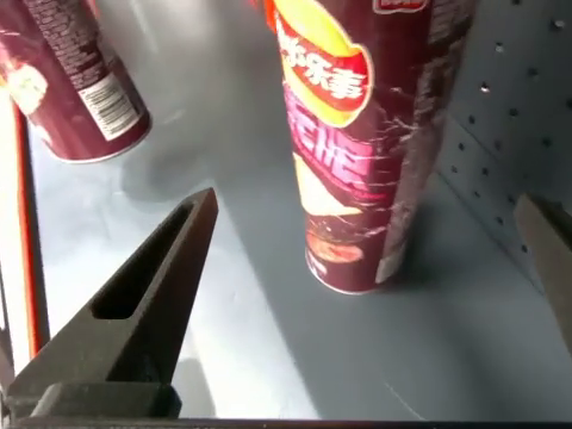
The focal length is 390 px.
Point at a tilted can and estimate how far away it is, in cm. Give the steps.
Location: (64, 72)
Opposite edges: (13, 98), (107, 44)
Apparent size = sqrt((107 - 13)^2 + (98 - 44)^2) = 108 px
True size: about 6.0 cm
Depth = focal length * true size / apparent size = 390 * 6.0 / 108 = 21.7 cm
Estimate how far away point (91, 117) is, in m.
0.234
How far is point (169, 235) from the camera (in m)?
0.098
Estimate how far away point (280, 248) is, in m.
0.278
